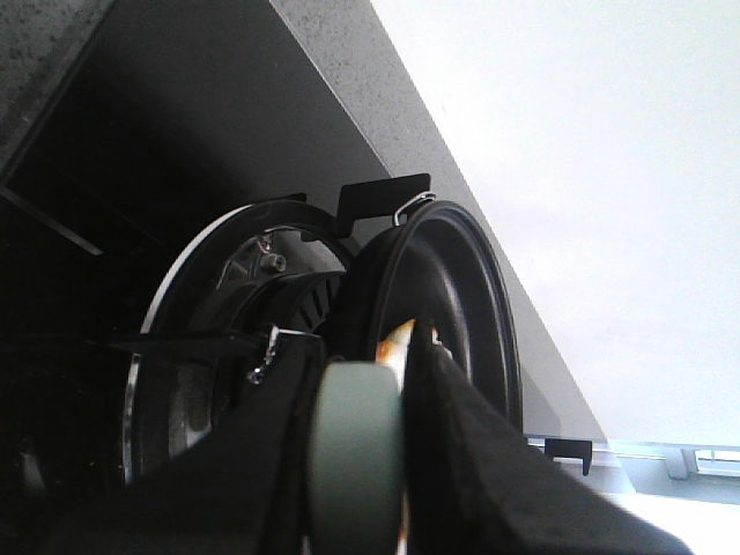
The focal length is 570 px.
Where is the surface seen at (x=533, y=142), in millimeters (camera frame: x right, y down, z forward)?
(136, -91, 477)

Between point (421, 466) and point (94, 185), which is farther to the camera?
point (94, 185)

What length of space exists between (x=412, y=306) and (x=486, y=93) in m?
0.244

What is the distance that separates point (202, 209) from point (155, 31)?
71 mm

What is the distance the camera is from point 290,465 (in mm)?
80

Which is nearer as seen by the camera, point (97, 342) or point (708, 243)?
point (97, 342)

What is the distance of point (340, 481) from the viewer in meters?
0.091

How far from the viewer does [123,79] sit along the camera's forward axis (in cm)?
20.7

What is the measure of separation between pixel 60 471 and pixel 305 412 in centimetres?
11.9

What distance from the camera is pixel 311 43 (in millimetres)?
328

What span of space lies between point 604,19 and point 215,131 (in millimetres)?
269

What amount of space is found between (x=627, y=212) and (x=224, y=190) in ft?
1.353

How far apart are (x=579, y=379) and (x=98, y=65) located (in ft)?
2.859

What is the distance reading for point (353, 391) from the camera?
3.94 inches

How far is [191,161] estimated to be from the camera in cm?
23.2

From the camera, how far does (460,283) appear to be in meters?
0.279

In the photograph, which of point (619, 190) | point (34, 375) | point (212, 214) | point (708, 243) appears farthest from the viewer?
point (708, 243)

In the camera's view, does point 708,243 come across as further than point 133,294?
Yes

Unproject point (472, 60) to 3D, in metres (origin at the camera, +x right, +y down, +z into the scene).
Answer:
(0.074, -0.140, 0.417)

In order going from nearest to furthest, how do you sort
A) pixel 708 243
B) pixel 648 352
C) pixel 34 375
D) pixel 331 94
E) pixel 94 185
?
1. pixel 34 375
2. pixel 94 185
3. pixel 331 94
4. pixel 708 243
5. pixel 648 352

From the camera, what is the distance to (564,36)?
0.386 metres

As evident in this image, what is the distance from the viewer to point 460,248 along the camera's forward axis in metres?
0.267

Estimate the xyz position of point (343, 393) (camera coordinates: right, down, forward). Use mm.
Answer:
(-5, 25, 99)
